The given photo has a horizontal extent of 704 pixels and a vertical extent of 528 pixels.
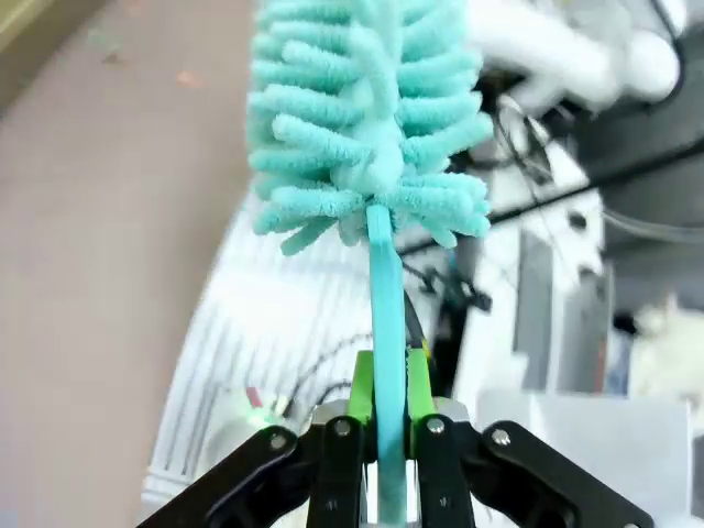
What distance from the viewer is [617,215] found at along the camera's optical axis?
228.6cm

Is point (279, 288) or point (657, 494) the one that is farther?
point (279, 288)

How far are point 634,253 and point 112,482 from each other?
274.2 cm

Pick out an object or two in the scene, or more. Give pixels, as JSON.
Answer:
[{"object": "duster", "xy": [369, 132]}]

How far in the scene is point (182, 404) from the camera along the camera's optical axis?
0.577m

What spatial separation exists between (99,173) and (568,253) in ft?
3.752

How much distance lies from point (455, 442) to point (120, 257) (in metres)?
0.477

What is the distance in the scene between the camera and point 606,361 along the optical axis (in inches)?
28.90

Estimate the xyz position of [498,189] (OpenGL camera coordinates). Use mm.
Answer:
(362, 199, -935)

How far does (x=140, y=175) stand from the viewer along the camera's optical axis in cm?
47.3

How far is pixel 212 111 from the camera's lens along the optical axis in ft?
1.782

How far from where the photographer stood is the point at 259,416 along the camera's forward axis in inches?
23.87

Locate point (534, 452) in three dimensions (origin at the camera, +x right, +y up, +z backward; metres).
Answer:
(0.046, -0.047, -0.088)

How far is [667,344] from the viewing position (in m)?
1.110

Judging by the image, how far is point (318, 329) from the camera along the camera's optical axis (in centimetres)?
72.5

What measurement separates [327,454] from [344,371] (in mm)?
659

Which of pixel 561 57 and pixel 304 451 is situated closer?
pixel 304 451
